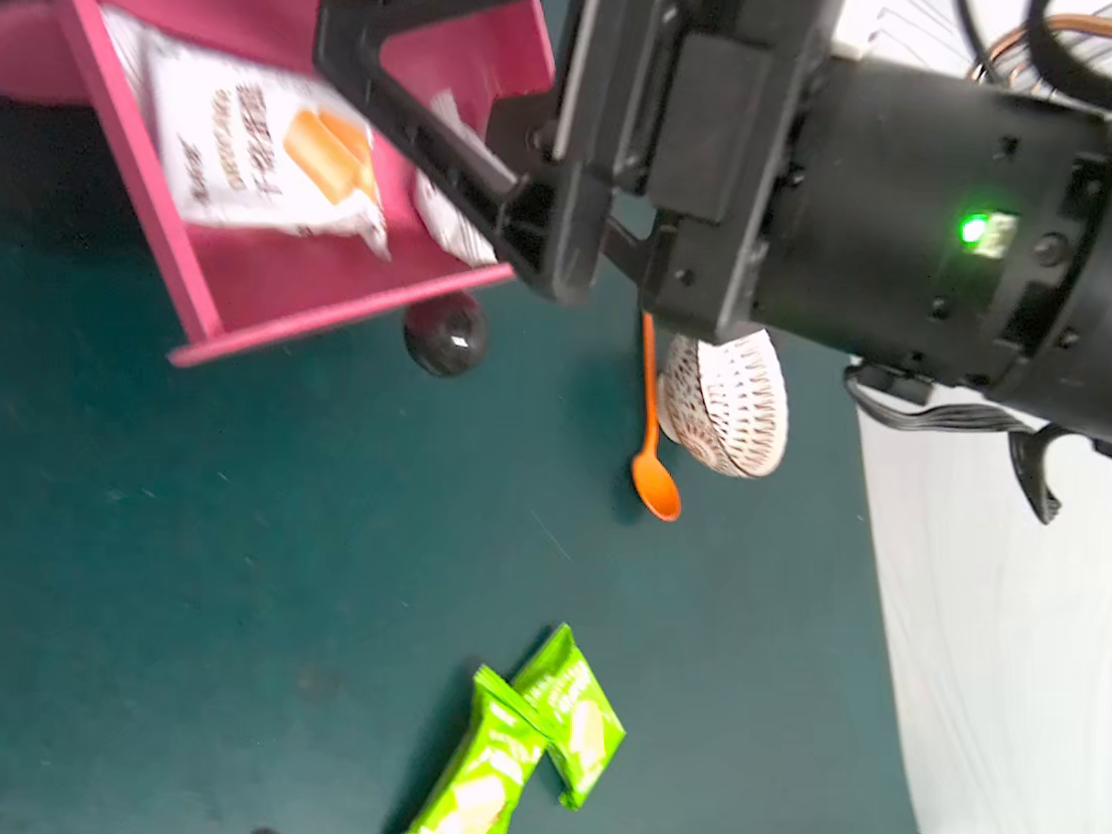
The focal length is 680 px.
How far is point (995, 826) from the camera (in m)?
0.659
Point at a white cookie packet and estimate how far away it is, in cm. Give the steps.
Position in the image: (261, 141)
Opposite edges: (210, 225), (267, 65)
Size in the image = √((267 − 210)² + (225 − 65)²) = 170 px
True size ≈ 5.3 cm
Depth = focal length × true size ÷ size in the image = 680 × 5.3 ÷ 170 = 21.2 cm
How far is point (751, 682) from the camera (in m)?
0.501
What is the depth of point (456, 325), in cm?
23.5
